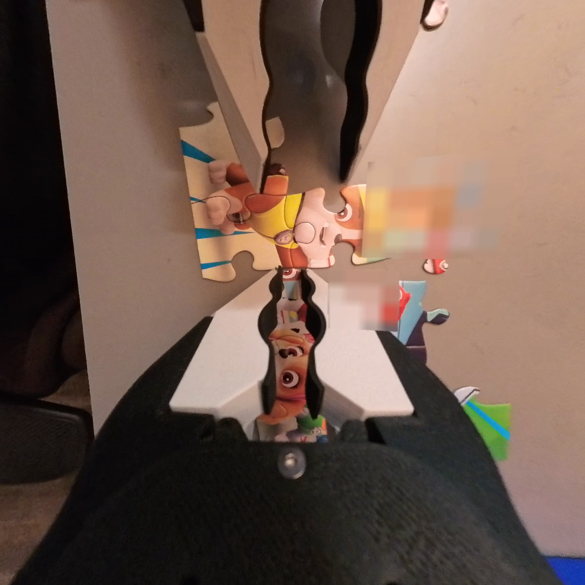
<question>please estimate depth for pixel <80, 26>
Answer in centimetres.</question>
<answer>13.6 cm</answer>
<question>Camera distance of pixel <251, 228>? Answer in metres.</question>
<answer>0.152 m</answer>
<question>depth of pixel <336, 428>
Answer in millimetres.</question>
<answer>75 mm</answer>
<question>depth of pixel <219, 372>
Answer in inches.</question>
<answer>2.9 in</answer>
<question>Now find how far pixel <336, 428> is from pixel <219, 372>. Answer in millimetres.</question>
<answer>39 mm</answer>
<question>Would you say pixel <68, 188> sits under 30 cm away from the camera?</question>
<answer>yes</answer>
